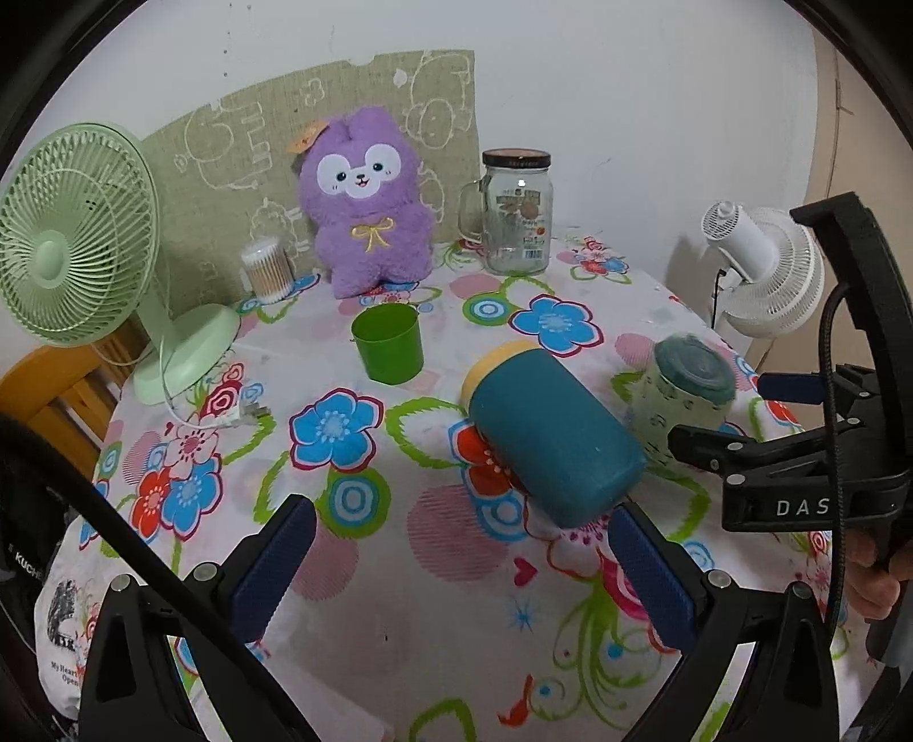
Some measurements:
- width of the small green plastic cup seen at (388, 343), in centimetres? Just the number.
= 4.9
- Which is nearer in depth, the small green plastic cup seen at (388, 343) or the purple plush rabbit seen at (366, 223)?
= small green plastic cup
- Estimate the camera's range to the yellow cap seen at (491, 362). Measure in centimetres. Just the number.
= 20.8
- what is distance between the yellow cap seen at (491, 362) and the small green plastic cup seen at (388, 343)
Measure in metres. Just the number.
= 0.081
